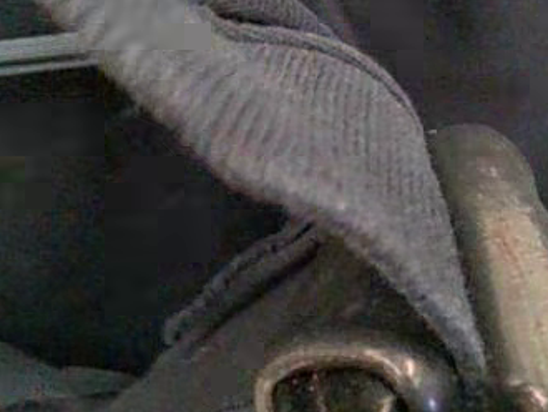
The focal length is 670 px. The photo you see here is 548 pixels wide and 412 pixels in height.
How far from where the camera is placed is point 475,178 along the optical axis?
67 mm

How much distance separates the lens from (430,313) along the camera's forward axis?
59 millimetres

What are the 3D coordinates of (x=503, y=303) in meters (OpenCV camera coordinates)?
(0.020, 0.008, 0.058)

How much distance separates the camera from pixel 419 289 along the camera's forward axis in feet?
0.192

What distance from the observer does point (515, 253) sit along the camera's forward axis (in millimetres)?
61

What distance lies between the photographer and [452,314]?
58 millimetres

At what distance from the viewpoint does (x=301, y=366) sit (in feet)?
0.190

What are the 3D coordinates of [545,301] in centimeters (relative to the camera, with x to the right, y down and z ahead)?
(2.4, 0.8, 5.8)

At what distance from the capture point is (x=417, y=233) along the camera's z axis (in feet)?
0.203

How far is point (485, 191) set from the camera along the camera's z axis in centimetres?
6.6

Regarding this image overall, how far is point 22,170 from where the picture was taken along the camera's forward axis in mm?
134

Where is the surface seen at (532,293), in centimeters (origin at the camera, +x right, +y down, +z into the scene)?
(2.3, 0.8, 5.8)
